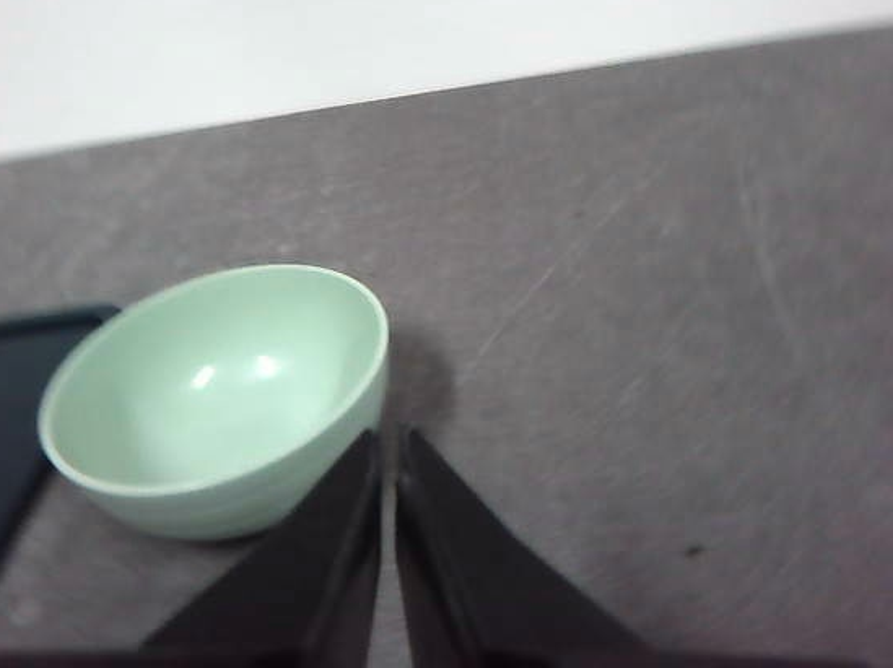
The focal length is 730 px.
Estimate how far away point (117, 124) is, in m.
0.73
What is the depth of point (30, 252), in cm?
54.5
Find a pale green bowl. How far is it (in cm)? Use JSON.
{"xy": [204, 408], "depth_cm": 35.1}
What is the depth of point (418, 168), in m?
0.55
